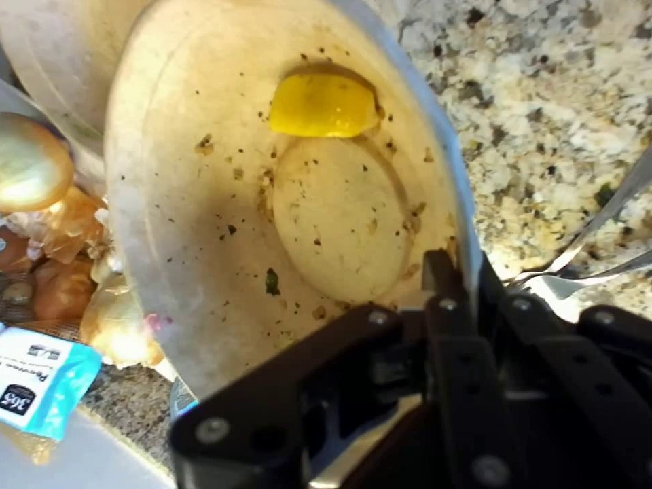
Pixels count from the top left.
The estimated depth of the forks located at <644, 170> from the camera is 0.270 meters.
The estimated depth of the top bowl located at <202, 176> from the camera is 0.250 meters.
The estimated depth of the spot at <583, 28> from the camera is 0.255 meters.
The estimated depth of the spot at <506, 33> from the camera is 0.274 meters.
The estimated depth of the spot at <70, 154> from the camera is 0.496 meters.
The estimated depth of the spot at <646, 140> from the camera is 0.263 meters.
